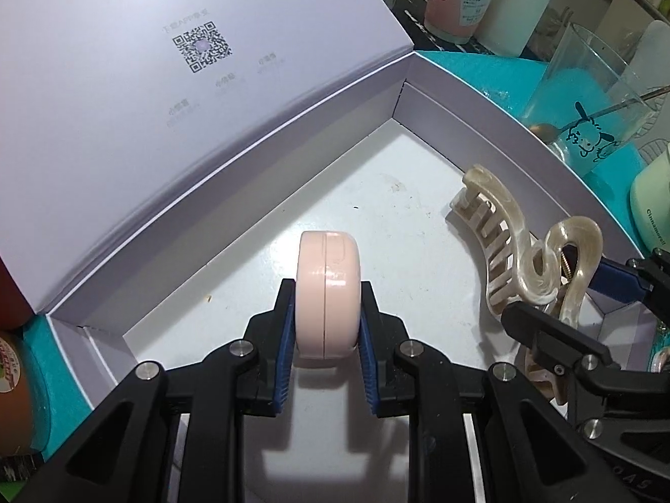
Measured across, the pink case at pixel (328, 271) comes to 2 centimetres.
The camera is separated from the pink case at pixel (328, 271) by 10 centimetres.
